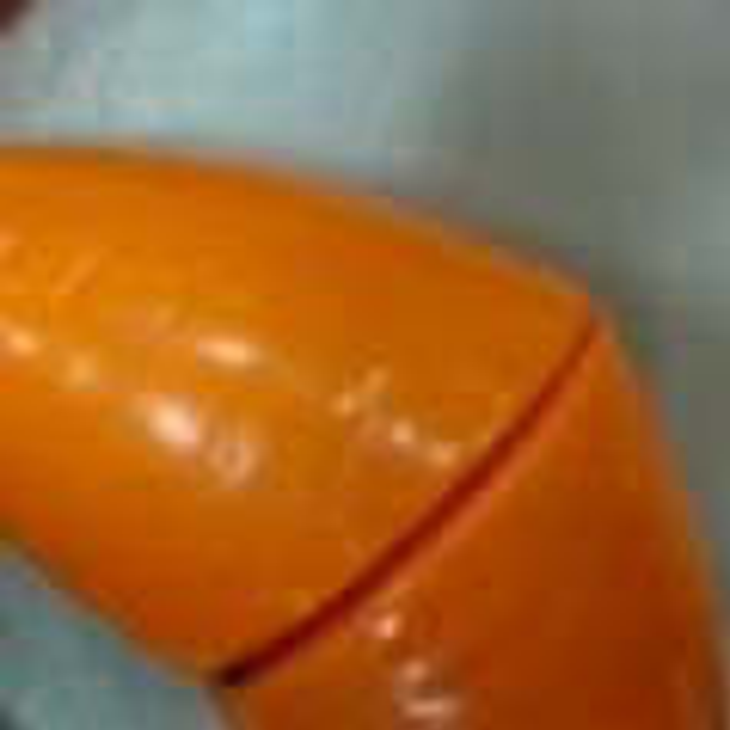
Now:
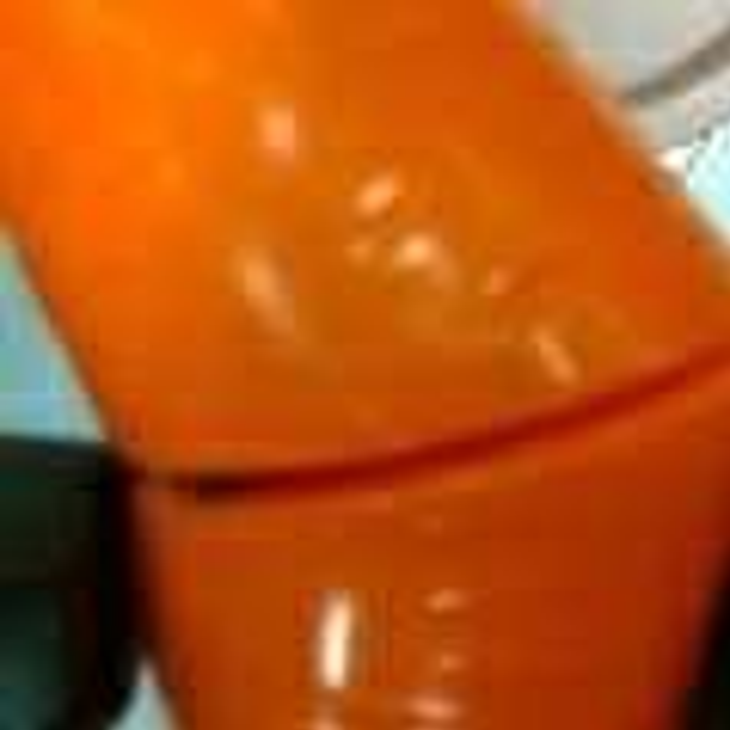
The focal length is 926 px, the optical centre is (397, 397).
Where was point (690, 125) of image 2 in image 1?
out of view
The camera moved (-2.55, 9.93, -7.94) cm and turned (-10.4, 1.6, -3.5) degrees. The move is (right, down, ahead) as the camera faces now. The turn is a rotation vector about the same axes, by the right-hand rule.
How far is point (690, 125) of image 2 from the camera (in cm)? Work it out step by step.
Same point in image 1: out of view, so can't triangulate
Depth ≈ 18.0 cm
